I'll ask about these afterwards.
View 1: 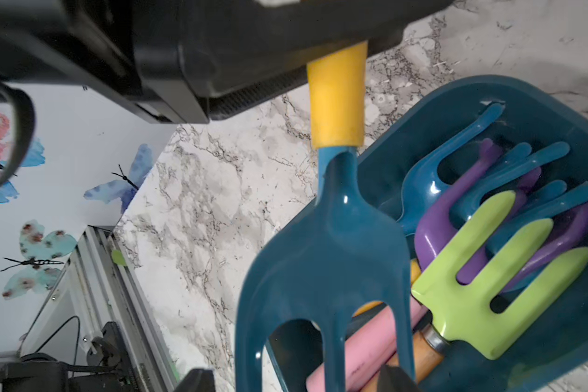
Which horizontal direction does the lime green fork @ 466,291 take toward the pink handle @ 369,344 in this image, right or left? left
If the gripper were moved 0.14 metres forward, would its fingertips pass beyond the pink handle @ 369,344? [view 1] yes
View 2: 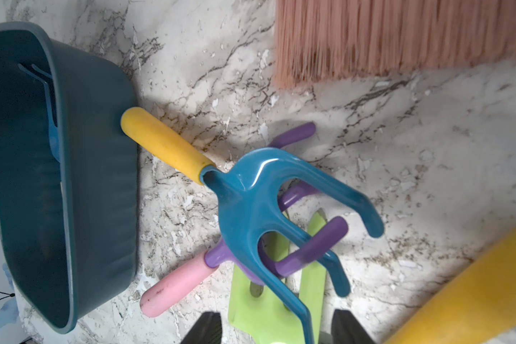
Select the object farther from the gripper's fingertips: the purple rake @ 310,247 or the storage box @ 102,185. storage box
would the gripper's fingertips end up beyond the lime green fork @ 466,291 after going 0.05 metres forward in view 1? no
